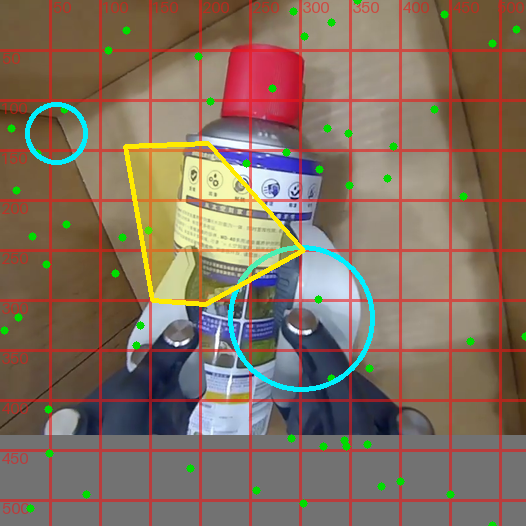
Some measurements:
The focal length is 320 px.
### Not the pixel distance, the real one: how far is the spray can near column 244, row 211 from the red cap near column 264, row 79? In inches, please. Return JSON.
{"estimate_in": 1.9}

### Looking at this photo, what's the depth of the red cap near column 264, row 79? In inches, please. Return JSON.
{"estimate_in": 4.7}

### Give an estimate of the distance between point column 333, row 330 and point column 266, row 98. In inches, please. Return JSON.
{"estimate_in": 3.3}

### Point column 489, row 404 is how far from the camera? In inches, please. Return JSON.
{"estimate_in": 6.9}

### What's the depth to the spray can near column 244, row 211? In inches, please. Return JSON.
{"estimate_in": 4.3}

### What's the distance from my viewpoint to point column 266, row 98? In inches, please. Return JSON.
{"estimate_in": 4.7}

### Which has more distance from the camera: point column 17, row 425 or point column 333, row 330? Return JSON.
{"estimate": "point column 17, row 425"}

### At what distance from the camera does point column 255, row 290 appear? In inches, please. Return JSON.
{"estimate_in": 4.5}

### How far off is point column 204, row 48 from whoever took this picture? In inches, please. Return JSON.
{"estimate_in": 6.9}

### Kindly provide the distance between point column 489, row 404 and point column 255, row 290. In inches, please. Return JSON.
{"estimate_in": 6.8}

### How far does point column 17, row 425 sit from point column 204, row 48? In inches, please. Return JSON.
{"estimate_in": 7.9}

